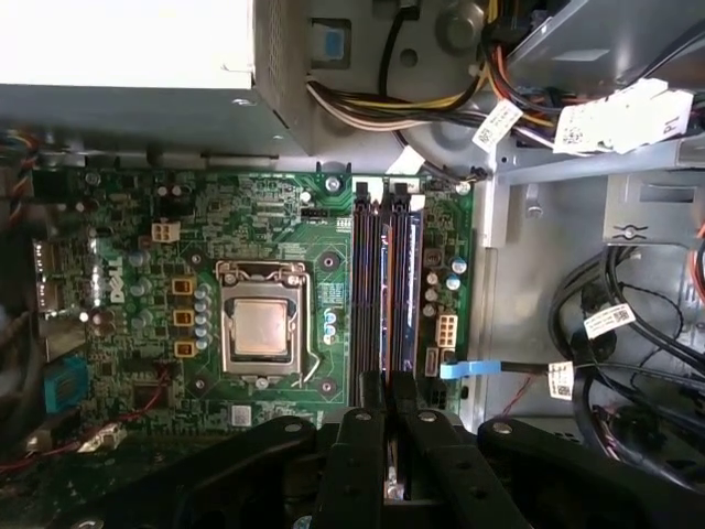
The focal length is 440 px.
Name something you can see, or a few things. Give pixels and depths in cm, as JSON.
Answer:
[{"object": "processor socket", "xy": [261, 326], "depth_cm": 24.8}, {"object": "bluish stick", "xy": [410, 287], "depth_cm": 23.0}, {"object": "green motherboard", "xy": [131, 220], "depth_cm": 24.2}]

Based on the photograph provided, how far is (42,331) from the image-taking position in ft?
0.783

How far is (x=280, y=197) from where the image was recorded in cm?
24.2

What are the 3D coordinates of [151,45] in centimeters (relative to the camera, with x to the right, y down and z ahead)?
(-4.5, -5.0, 9.6)

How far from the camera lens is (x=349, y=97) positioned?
0.744 ft

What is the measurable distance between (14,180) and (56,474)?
151 mm

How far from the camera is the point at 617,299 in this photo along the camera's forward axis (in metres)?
0.236

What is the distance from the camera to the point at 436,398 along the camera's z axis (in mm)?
256

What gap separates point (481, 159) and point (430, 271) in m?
0.072

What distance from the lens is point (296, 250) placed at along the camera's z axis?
247 millimetres

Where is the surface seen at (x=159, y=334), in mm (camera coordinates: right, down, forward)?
(-113, 38, 253)

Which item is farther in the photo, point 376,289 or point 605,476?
point 376,289

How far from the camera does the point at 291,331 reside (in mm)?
249

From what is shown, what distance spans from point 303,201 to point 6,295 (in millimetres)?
140

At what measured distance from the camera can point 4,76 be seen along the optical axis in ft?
0.317

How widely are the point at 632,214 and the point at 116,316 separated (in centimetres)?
27.9

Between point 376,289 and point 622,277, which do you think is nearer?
point 376,289

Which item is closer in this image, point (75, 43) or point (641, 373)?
point (75, 43)
